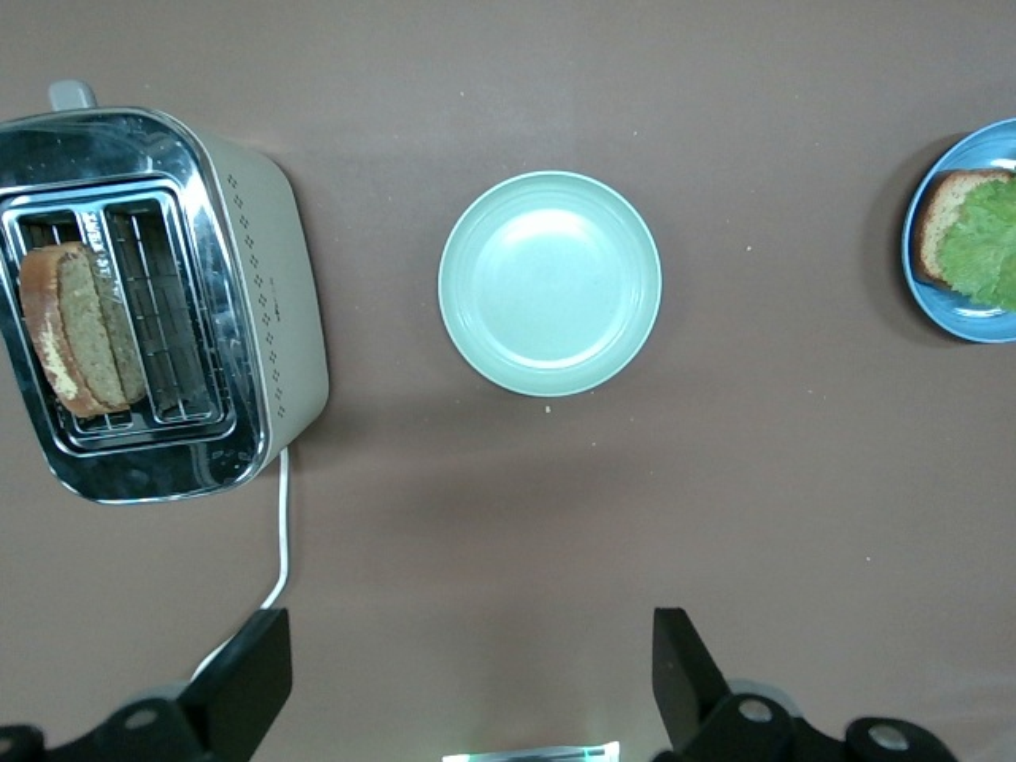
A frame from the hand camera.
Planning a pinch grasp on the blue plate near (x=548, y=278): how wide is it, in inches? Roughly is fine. 8
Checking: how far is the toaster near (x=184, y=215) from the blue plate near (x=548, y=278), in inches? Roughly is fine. 12
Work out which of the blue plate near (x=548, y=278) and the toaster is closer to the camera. toaster
